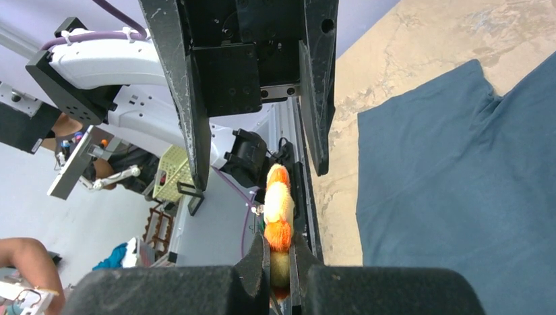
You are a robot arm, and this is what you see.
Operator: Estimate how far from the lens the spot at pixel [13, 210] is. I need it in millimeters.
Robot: I'd say 2351 millimeters.
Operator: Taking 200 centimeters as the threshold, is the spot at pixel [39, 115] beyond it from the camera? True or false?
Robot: false
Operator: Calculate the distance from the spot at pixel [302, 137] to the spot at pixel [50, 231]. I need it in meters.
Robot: My estimate is 2.697 meters.
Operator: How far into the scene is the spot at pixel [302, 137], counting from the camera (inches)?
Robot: 25.5 inches or so.
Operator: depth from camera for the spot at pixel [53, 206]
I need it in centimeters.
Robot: 250.9 centimeters.
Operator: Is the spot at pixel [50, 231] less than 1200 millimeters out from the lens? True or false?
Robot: false
